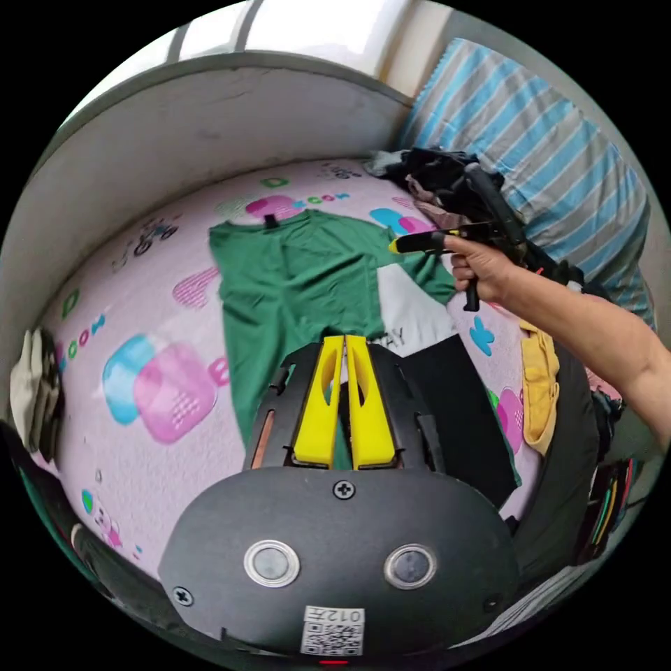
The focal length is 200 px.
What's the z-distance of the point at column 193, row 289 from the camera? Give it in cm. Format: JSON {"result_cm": 25.3}
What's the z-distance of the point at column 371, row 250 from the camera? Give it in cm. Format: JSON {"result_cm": 35.7}
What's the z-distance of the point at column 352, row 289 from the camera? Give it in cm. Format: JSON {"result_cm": 30.3}
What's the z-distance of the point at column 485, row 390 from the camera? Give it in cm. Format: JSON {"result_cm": 27.3}
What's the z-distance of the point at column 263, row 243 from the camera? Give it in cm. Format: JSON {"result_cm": 30.7}
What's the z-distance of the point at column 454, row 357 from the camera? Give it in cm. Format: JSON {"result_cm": 28.7}
